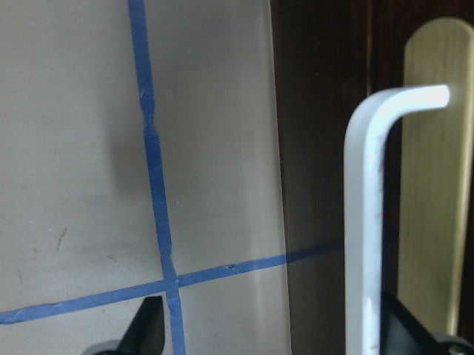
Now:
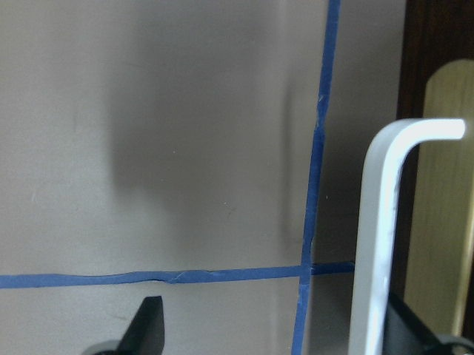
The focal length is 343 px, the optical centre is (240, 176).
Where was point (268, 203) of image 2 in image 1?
[105, 220]
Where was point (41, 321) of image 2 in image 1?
out of view
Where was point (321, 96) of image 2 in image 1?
[142, 91]
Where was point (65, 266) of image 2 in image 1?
out of view
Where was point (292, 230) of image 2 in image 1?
[143, 245]
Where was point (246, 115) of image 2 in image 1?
[50, 127]
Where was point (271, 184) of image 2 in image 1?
[103, 200]
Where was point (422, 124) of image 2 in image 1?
moved
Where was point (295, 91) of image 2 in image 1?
[106, 90]
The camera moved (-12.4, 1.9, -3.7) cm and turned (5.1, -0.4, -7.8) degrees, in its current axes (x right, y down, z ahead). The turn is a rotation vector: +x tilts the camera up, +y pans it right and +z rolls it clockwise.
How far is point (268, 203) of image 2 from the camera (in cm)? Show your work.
Match in image 1: (105, 220)
Lens distortion: small
Without the rotation = (105, 220) rotated by (-5.1, 0.4, 7.8) degrees = (99, 232)
Shift in x = 99 - 268 = -169 px
Pixels from centre = 99 - 240 = -141 px
Depth = (focal length * move right - pixels from centre * move ahead) / shift = (343 * (-12.4) - (-141) * (-3.7)) / (-169) = (-4253.2 - 521.7) / (-169) = -4774.9 / (-169) = 28.3 cm
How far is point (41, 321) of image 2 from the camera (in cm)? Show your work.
Match in image 1: out of view, so can't triangulate
Depth by eye: about 25.3 cm
